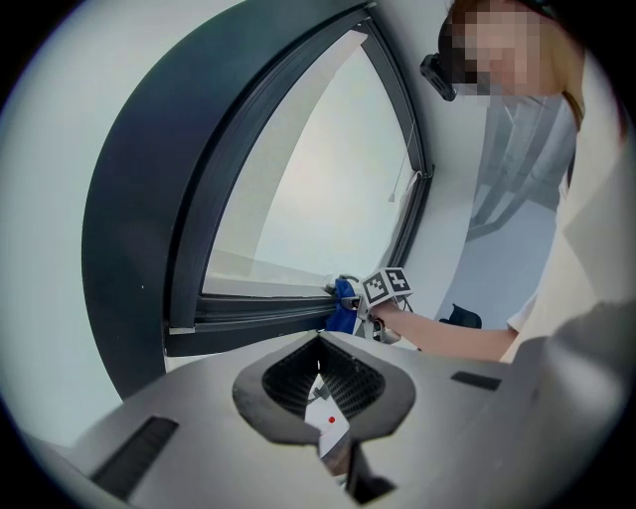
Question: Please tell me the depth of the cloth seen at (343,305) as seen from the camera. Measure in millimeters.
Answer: 403 mm.

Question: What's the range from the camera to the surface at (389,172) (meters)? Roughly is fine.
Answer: 0.51 m.

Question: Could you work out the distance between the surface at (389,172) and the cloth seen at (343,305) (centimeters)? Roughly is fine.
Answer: 52 cm.

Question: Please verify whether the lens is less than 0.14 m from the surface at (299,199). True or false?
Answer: False.

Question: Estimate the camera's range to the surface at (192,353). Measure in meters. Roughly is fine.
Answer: 0.15 m.

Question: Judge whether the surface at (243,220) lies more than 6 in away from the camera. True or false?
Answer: True.

